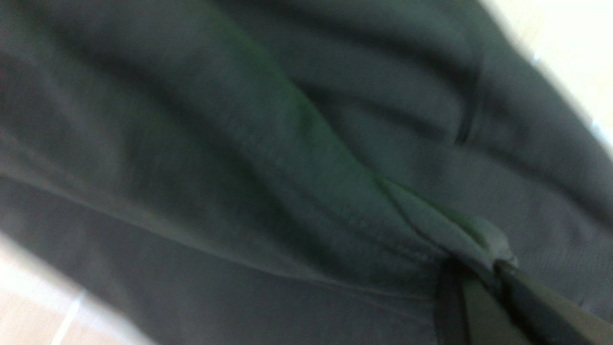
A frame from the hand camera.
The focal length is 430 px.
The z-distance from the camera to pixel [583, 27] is 0.22 meters.
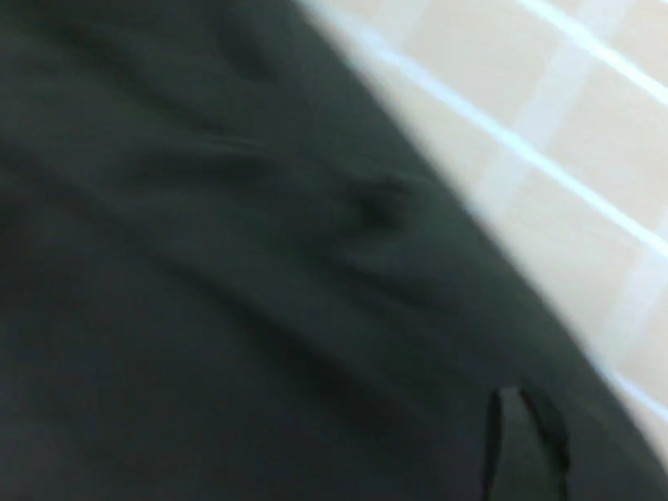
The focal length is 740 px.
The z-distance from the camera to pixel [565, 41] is 0.21 meters.
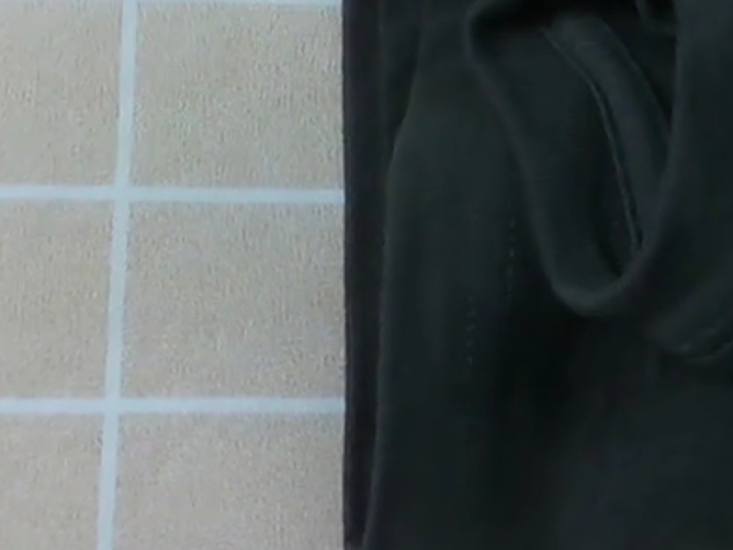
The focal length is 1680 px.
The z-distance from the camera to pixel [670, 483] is 0.30 meters.
